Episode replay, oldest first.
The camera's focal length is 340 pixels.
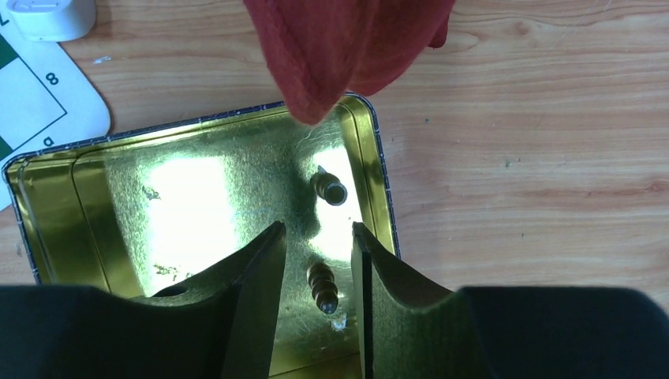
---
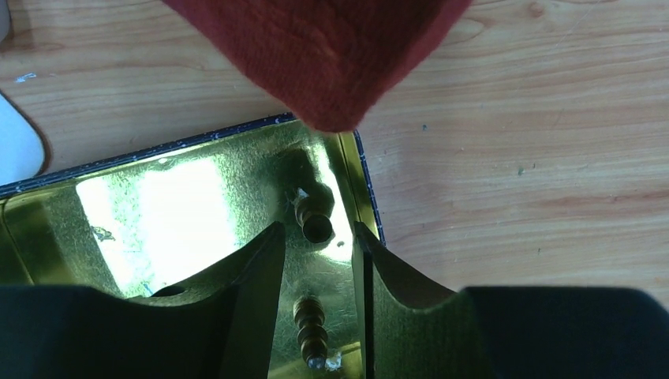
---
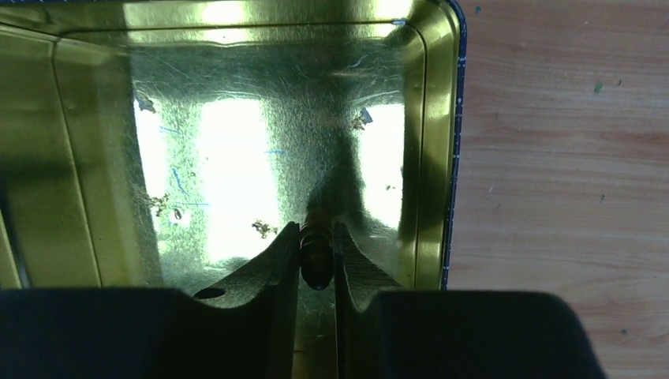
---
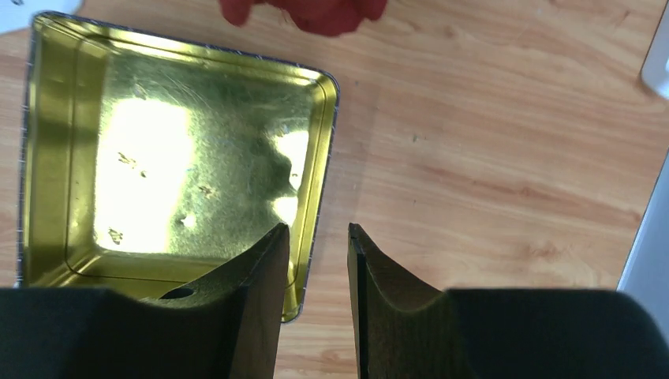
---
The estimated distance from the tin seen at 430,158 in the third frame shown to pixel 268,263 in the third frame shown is 9.7 cm.
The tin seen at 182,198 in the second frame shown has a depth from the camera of 17.4 cm.
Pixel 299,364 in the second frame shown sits 20.2 cm from the camera.
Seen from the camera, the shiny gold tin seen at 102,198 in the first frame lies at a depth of 19.8 cm.
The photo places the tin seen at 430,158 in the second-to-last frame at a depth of 15.9 cm.
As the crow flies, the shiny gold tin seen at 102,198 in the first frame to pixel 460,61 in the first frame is 23.6 cm.
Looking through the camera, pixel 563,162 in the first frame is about 23.9 cm away.
